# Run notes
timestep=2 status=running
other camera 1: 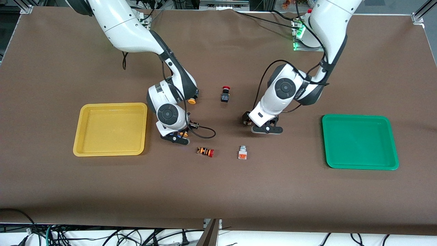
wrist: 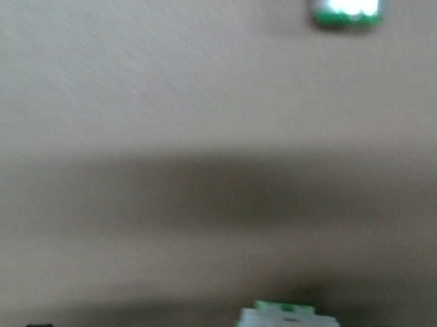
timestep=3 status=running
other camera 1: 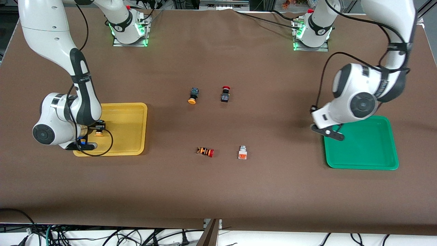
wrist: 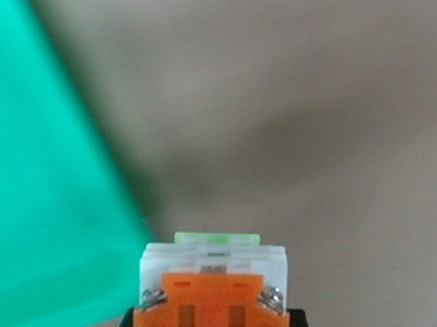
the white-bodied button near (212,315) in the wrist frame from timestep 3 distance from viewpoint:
0.131 m.
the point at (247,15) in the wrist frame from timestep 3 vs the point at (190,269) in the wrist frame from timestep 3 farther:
The point at (247,15) in the wrist frame from timestep 3.
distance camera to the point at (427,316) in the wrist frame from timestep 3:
0.330 m.
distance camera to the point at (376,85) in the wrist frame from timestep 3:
0.270 m.
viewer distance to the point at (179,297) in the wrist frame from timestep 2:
0.213 m.
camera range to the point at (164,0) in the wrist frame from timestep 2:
0.196 m.
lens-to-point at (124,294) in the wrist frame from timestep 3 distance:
0.295 m.
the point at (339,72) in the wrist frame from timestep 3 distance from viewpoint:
0.268 m.
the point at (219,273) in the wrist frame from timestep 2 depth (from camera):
0.213 m.
